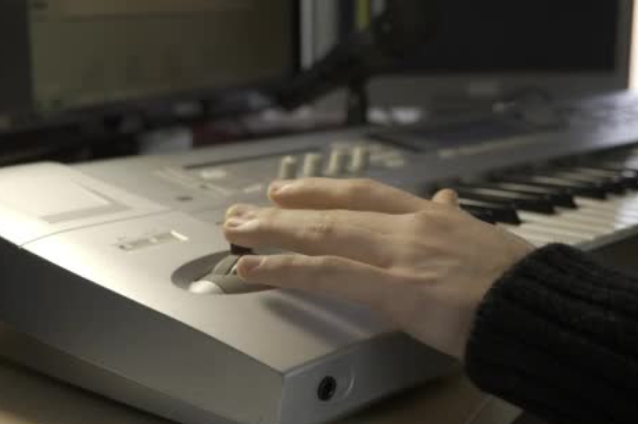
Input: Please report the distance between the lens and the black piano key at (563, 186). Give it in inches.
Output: 48.2 in
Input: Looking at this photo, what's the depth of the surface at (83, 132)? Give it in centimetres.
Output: 135.2 cm
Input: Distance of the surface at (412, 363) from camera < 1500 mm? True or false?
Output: True
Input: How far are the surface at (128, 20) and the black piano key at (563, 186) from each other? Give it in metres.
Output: 0.444 m
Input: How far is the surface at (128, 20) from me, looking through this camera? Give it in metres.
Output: 1.376 m
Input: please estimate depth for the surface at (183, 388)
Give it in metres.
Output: 0.844 m
